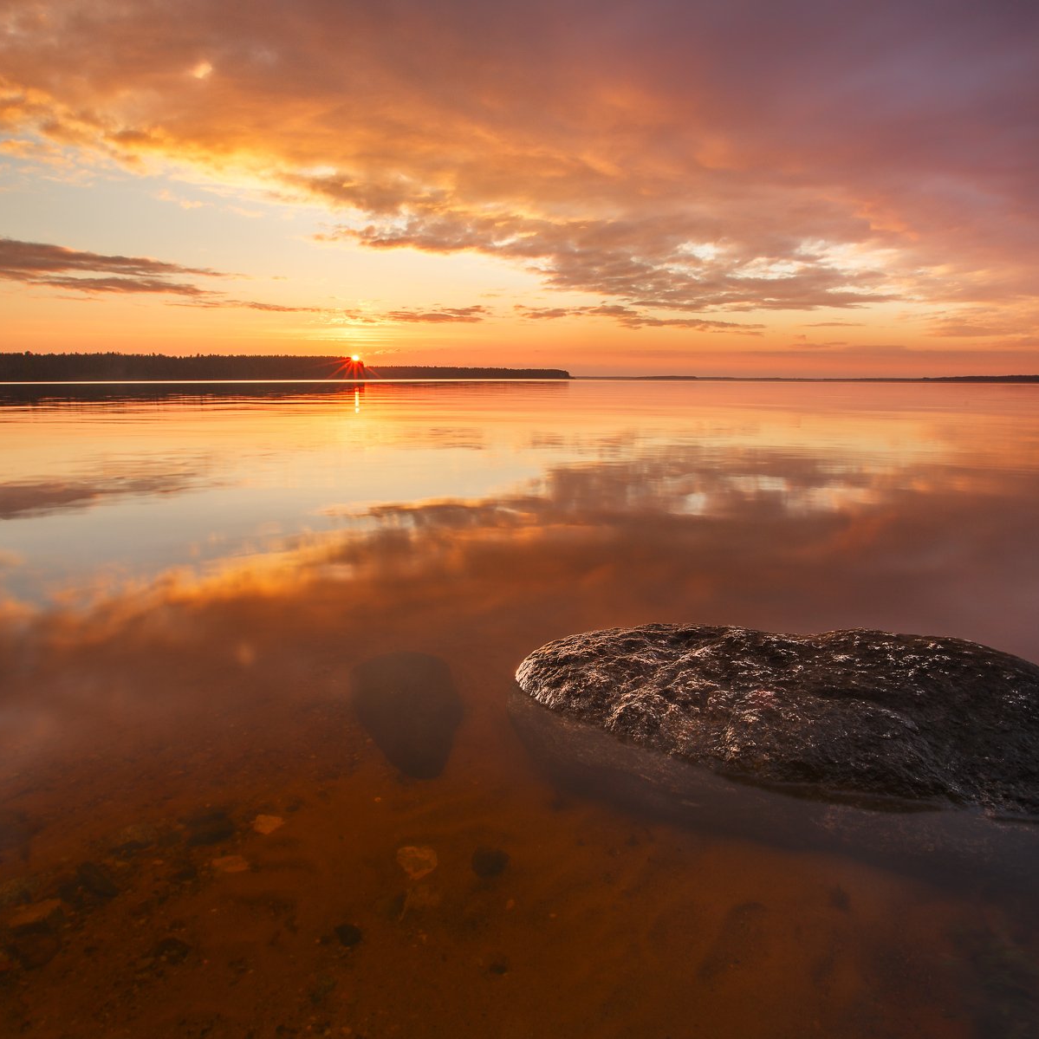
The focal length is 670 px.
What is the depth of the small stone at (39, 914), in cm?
305.9
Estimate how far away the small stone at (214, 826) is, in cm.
366.8
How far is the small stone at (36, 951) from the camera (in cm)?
289.1
